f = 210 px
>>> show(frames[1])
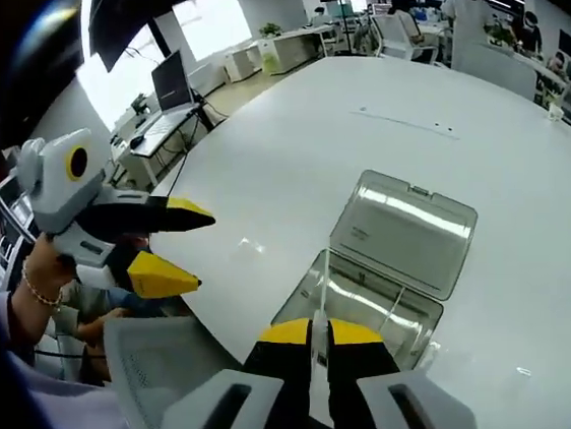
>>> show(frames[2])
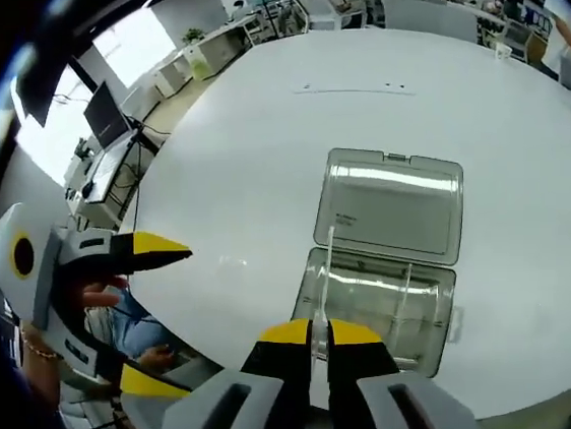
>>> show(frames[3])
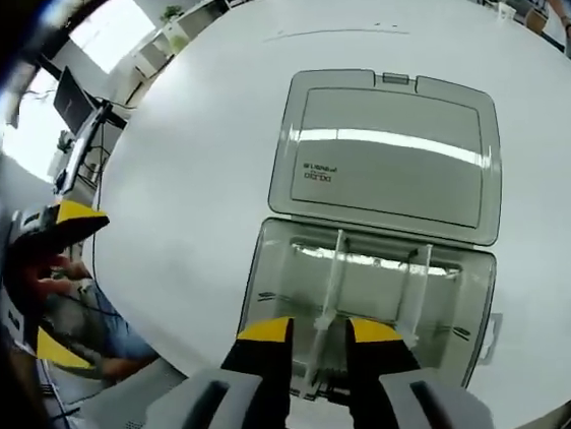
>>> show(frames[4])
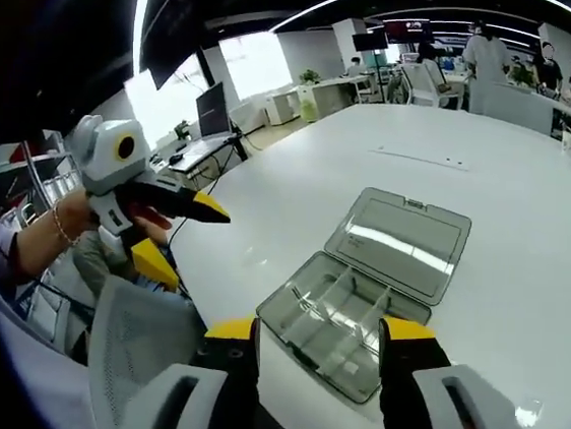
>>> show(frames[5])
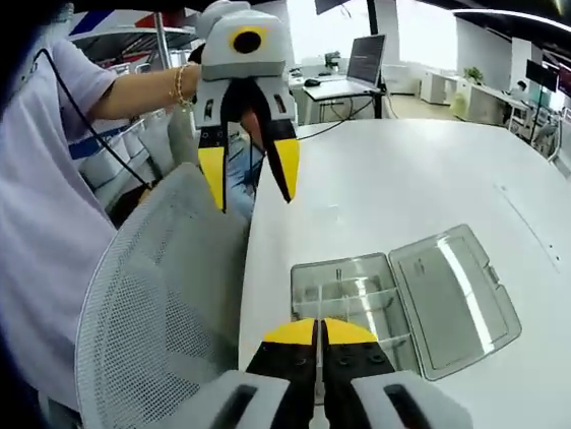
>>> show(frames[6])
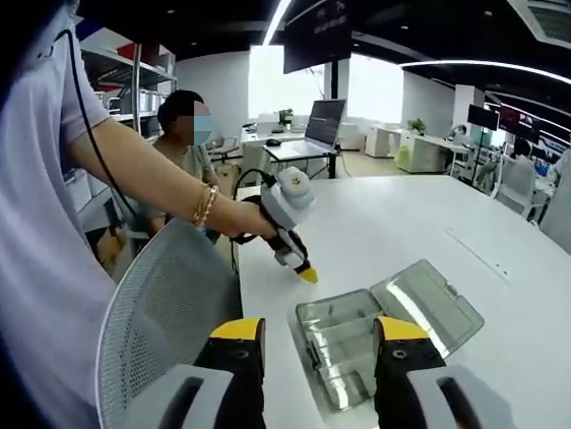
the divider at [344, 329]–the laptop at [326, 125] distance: 90.2 cm.
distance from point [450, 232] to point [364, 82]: 499.1 cm.
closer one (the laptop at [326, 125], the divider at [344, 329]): The divider.
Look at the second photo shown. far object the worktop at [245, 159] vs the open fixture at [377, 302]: The worktop.
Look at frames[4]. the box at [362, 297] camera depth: 24.5 cm.
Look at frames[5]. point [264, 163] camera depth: 56.9 cm.
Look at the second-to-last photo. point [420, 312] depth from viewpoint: 17.2 cm.
